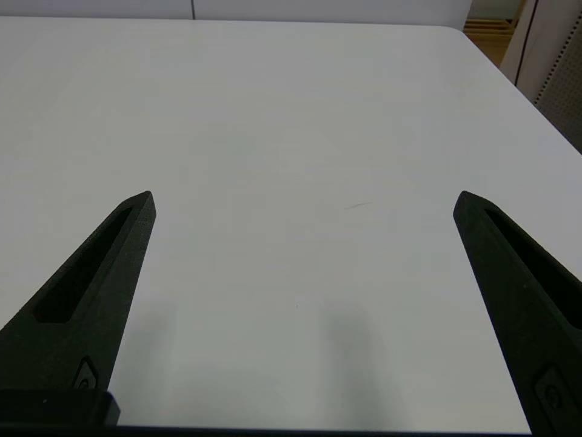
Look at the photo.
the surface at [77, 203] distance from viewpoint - 26.7 centimetres
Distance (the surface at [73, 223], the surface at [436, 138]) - 30.4 centimetres
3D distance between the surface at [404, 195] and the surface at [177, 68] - 29.0 centimetres
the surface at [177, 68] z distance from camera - 42.9 centimetres
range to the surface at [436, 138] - 35.7 centimetres
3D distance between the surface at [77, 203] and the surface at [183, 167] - 8.1 centimetres
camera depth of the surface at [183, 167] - 30.4 centimetres
